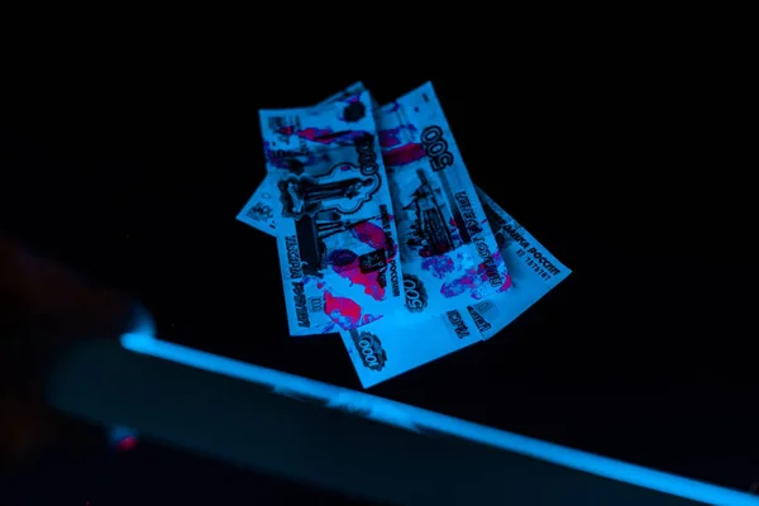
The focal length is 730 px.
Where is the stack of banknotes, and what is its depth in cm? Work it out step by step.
Location: (390, 232)
Opposite edges: (266, 110), (491, 335)
Size in the image = sqrt((491 - 266)**2 + (335 - 110)**2) = 318 px
Actual size ~ 20.0 cm
Distance from the camera = focal length * actual size / size in the image = 730 * 20.0 / 318 = 45.9 cm
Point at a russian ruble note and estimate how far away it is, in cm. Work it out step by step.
Location: (433, 211)
Opposite edges: (400, 98), (461, 305)
Size in the image = sqrt((461 - 400)**2 + (305 - 98)**2) = 216 px
Actual size ~ 13.7 cm
Distance from the camera = focal length * actual size / size in the image = 730 * 13.7 / 216 = 46.3 cm
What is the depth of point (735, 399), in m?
0.411
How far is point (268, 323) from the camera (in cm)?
43.6
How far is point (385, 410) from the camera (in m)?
0.413
